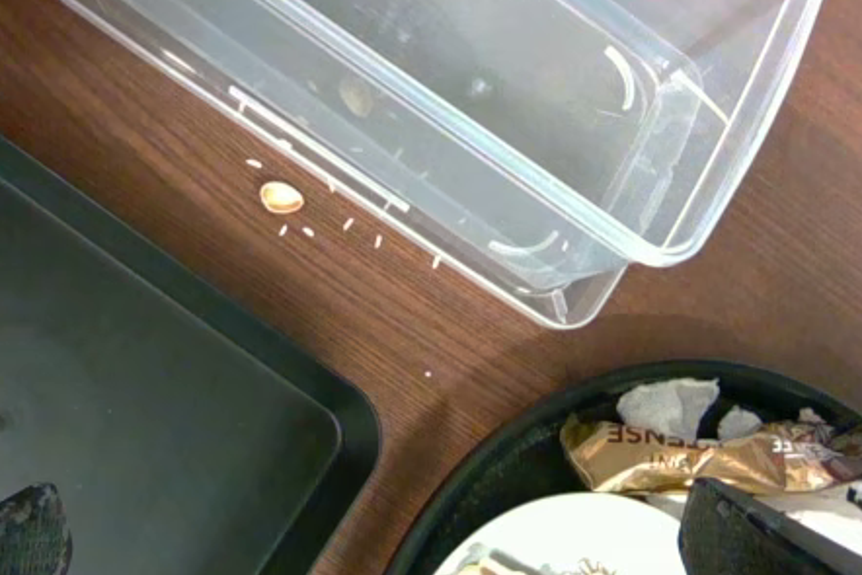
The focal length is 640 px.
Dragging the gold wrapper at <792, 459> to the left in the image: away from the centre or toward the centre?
toward the centre
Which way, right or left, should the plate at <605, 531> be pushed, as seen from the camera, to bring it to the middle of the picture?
left
